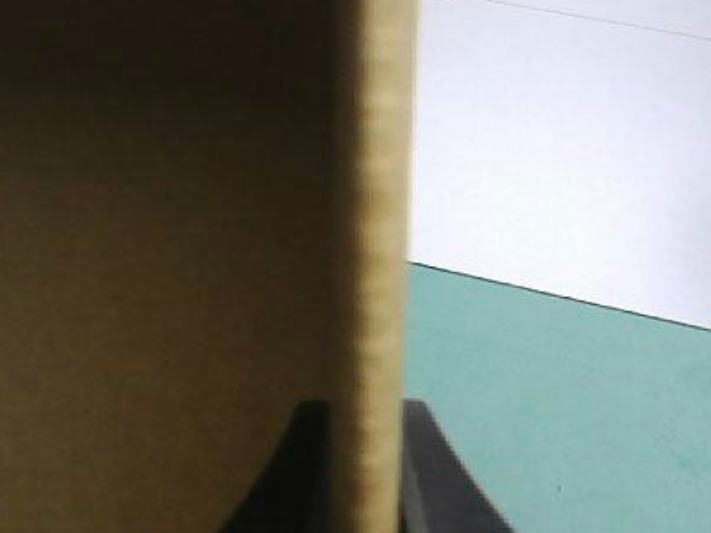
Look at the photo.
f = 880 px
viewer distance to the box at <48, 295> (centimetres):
17.9
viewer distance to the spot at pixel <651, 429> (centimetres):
54.2
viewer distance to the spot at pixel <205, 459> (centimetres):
17.8
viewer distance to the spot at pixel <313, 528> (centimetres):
8.7
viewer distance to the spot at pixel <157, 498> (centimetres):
17.9
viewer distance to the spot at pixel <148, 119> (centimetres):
17.5
